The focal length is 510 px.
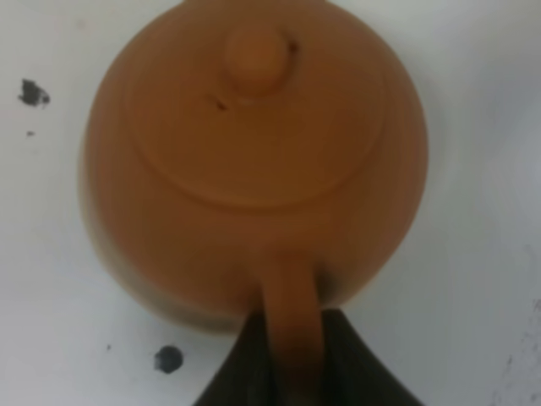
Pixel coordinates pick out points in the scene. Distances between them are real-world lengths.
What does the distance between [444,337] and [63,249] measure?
0.428 ft

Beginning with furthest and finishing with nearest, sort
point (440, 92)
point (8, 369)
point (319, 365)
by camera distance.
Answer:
point (440, 92) → point (8, 369) → point (319, 365)

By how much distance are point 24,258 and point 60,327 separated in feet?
0.084

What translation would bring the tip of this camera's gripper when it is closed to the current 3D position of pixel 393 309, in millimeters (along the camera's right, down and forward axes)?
(38, 6, 55)

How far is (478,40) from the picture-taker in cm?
19.5

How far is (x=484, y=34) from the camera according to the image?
196mm

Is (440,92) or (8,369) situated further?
(440,92)

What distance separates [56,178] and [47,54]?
0.045m

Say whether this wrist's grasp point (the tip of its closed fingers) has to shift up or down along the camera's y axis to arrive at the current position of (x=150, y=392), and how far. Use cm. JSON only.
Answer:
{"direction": "down", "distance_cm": 3.1}

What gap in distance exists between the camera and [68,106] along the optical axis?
0.180 meters

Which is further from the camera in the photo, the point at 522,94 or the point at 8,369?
the point at 522,94

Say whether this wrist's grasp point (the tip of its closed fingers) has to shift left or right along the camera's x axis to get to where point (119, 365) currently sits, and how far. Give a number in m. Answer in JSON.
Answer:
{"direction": "left", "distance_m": 0.052}

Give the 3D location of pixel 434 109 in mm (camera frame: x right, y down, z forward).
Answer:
(59, -34, 189)

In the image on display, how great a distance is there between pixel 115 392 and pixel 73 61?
114 millimetres

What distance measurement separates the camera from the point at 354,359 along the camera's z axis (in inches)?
3.63

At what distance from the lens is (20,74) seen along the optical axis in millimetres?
181

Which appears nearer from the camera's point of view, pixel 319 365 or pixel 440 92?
pixel 319 365

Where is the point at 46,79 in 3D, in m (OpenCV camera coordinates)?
(-0.079, -0.043, 0.182)

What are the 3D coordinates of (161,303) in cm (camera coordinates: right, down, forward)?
(-3.6, 3.2, 16.5)

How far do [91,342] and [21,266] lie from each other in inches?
1.34

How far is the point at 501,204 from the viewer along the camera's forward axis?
0.184 m

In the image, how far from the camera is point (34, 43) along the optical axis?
0.184 meters

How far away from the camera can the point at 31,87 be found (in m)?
0.181

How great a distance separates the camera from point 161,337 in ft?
0.554

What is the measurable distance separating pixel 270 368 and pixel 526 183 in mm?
133

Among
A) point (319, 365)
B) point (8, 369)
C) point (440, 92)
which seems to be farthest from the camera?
point (440, 92)

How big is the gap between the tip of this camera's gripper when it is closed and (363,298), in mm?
62
